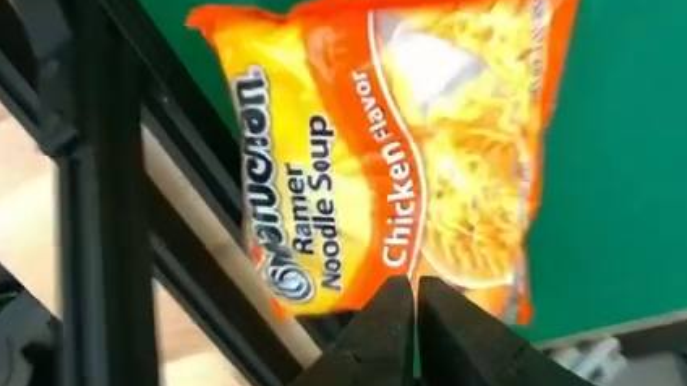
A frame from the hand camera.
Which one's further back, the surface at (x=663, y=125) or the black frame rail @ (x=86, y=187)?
The surface at (x=663, y=125) is the farther one.

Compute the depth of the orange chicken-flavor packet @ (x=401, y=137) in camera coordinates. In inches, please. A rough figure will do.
Its depth is about 7 inches.

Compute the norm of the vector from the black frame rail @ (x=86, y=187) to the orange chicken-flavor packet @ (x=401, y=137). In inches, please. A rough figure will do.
Around 4 inches, point to point.

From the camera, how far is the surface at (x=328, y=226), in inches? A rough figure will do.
I'd say 8 inches.

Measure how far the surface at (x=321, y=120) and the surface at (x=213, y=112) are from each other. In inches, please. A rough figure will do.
Best guess: 3 inches.

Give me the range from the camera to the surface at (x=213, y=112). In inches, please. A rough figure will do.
The depth is 9 inches.

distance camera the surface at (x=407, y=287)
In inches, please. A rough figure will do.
The depth is 4 inches.

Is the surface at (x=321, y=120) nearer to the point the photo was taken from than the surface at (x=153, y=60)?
Yes.

